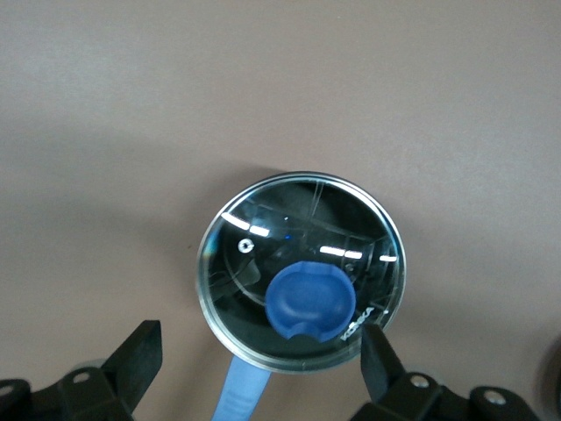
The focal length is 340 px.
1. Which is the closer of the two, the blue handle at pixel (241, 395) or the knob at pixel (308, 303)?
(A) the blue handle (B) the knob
B
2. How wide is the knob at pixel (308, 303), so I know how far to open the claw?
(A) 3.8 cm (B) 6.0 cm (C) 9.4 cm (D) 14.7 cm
B
